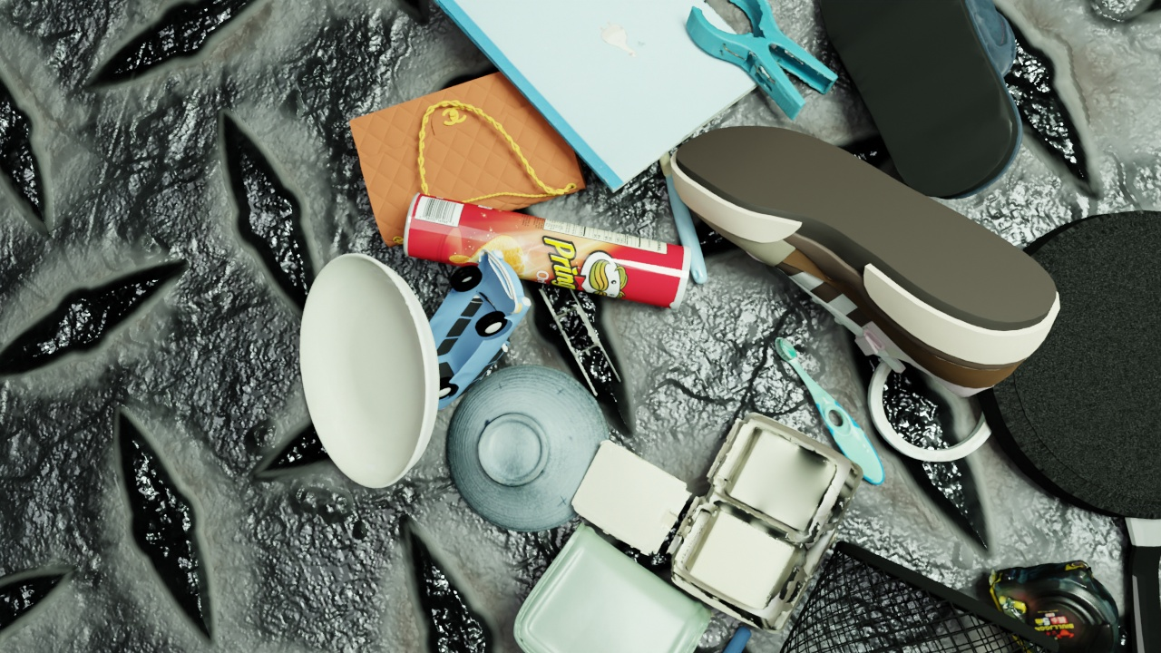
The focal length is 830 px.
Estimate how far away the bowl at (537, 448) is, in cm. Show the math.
Opposite edges: (527, 365), (527, 532)
Real size across the view ≈ 13.1 cm
Apparent size = 532 − 365 = 167 px
Distance from the camera = focal length × real size / apparent size = 830 × 13.1 / 167 = 65.1 cm
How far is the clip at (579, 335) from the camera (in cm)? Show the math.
Opposite edges: (554, 286), (615, 399)
Real size across the view ≈ 10.2 cm
Apparent size = √((615 − 554)² + (399 − 286)²) = 128 px
Distance from the camera = focal length × real size / apparent size = 830 × 10.2 / 128 = 66.1 cm
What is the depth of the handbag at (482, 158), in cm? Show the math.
Opposite edges: (369, 201), (567, 143)
Real size across the view ≈ 17.0 cm
Apparent size = √((567 − 369)² + (201 − 143)²) = 206 px
Distance from the camera = focal length × real size / apparent size = 830 × 17.0 / 206 = 68.5 cm
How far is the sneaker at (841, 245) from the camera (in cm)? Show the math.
Opposite edges: (674, 154), (1036, 350)
Real size across the view ≈ 30.5 cm
Apparent size = √((1036 − 674)² + (350 − 154)²) = 412 px
Distance from the camera = focal length × real size / apparent size = 830 × 30.5 / 412 = 61.4 cm
